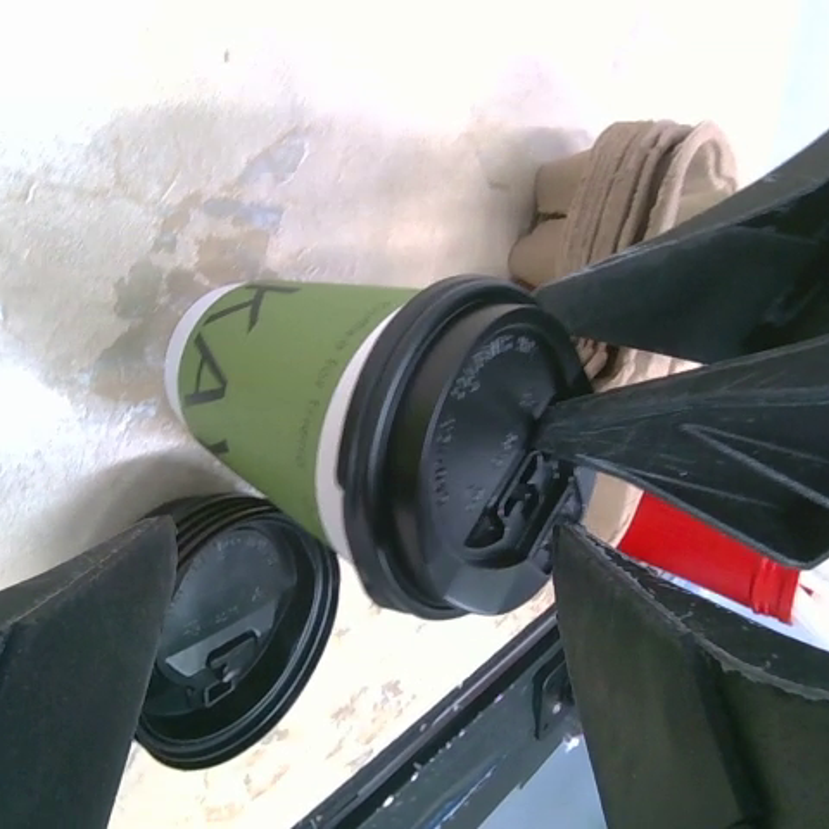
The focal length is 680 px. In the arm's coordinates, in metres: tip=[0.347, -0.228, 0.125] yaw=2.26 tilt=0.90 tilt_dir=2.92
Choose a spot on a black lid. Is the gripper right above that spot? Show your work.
Black lid: at (461, 379)
Going straight down, the gripper lands at: (350, 526)
Offset right in the image ≈ 0.025 m
Offset up in the image ≈ 0.032 m
Image right, in the arm's axes = (cos(yaw), sin(yaw)) = (cos(2.26), sin(2.26)) = (-0.636, 0.772)
Image up, in the arm's axes = (-sin(yaw), cos(yaw)) = (-0.772, -0.636)
Move = offset right · image right + offset up · image up = 0.025 · (-0.636, 0.772) + 0.032 · (-0.772, -0.636) = (-0.041, -0.001) m
Target = tip + move = (0.347, -0.228) + (-0.041, -0.001) = (0.306, -0.229) m
Distance to move = √((-0.041)² + (-0.001)²) = 0.041 m
Lined up (within 0.02 m)? 0.041 ≥ 0.02, so no
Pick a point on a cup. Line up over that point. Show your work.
Cup: at (377, 410)
Going straight down, the gripper lands at: (350, 526)
Offset right in the image ≈ 0.007 m
Offset up in the image ≈ 0.026 m
Image right, in the arm's axes = (cos(yaw), sin(yaw)) = (cos(2.26), sin(2.26)) = (-0.636, 0.772)
Image up, in the arm's axes = (-sin(yaw), cos(yaw)) = (-0.772, -0.636)
Move = offset right · image right + offset up · image up = 0.007 · (-0.636, 0.772) + 0.026 · (-0.772, -0.636) = (-0.025, -0.011) m
Target = tip + move = (0.347, -0.228) + (-0.025, -0.011) = (0.322, -0.239) m
Distance to move = √((-0.025)² + (-0.011)²) = 0.027 m
Lined up before the move (within 0.02 m)? 0.027 ≥ 0.02, so no
